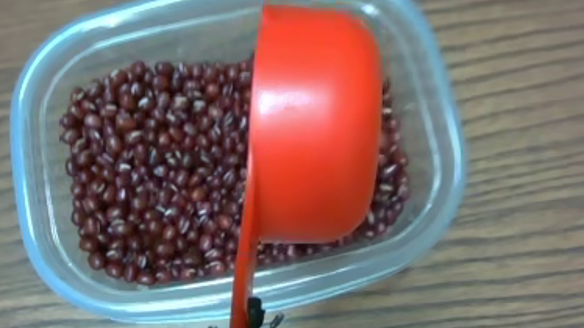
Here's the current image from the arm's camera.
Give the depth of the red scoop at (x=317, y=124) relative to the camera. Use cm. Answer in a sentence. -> The distance between the lens and the red scoop at (x=317, y=124) is 11.0 centimeters.
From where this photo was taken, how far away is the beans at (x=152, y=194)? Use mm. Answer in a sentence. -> The beans at (x=152, y=194) has a depth from the camera of 203 millimeters.
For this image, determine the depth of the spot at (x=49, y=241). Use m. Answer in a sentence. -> The z-distance from the camera to the spot at (x=49, y=241) is 0.170 meters.
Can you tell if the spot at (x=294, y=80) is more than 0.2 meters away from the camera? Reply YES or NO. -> NO
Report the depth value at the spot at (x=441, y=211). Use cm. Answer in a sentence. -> Along the camera's viewing axis, the spot at (x=441, y=211) is 17.4 centimeters out.
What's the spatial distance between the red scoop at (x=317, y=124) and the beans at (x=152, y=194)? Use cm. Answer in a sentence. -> The estimated distance from the beans at (x=152, y=194) to the red scoop at (x=317, y=124) is 11.4 centimeters.
